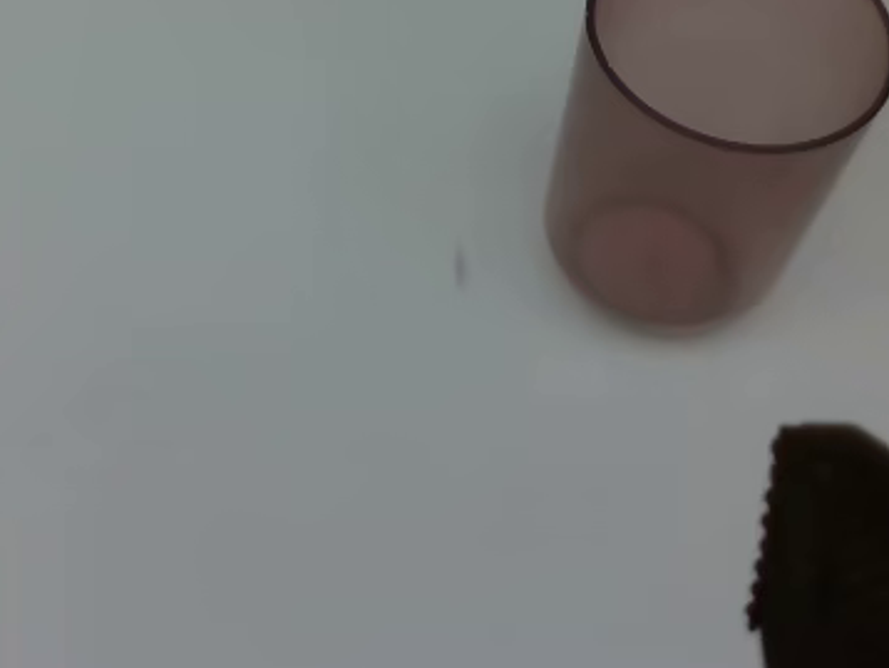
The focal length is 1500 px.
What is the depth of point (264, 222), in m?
0.423
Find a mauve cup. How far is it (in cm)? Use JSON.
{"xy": [733, 75], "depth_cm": 37.7}
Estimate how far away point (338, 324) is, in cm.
40.5
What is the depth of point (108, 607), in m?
0.360
